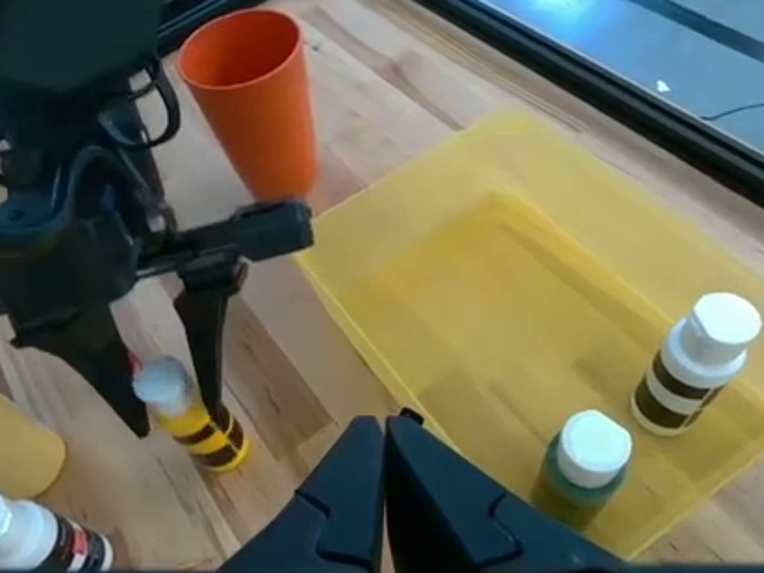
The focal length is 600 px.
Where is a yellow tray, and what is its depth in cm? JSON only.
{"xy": [507, 299], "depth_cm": 40.3}
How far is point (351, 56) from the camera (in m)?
0.573
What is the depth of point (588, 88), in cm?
48.1
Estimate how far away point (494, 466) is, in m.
0.347
